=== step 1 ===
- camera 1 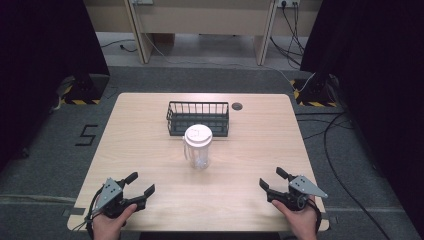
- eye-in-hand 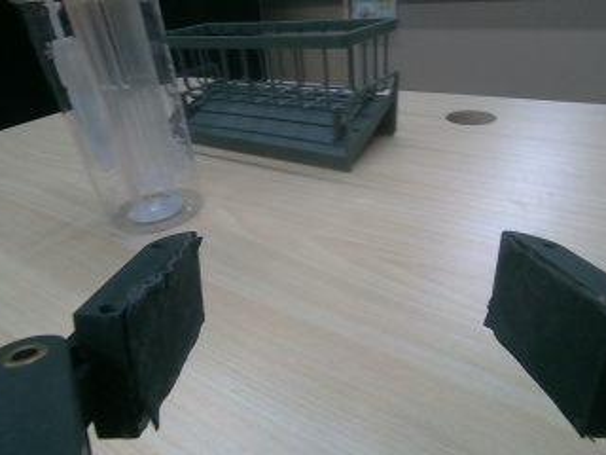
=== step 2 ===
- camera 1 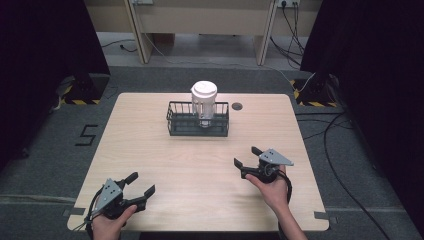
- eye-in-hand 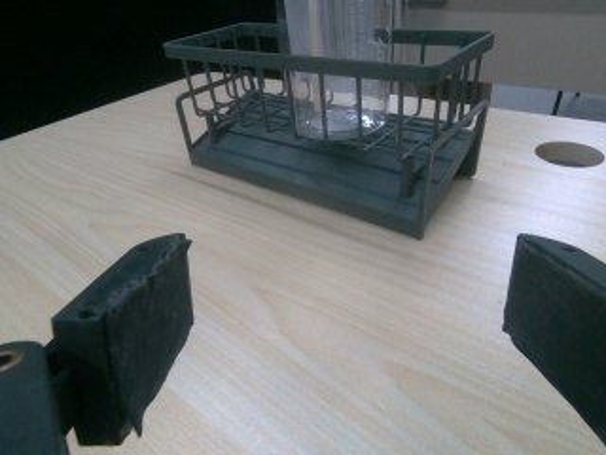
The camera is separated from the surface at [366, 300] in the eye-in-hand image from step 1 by 21.5 centimetres.
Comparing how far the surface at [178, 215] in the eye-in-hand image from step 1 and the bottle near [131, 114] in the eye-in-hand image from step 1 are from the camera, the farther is the surface at [178, 215] in the eye-in-hand image from step 1.
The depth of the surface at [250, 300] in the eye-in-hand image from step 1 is 22.3 centimetres.
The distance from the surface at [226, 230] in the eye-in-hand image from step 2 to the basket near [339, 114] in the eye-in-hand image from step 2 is 11.1 centimetres.
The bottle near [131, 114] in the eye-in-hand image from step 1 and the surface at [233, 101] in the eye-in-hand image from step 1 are 22.8 centimetres apart.
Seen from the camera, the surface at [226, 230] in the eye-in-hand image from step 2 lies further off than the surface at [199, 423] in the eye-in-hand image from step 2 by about 11.7 centimetres.
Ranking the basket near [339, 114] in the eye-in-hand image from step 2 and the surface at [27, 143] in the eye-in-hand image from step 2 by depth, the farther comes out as the surface at [27, 143] in the eye-in-hand image from step 2.
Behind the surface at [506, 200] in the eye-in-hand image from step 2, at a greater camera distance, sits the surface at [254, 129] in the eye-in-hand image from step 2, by 8.6 centimetres.
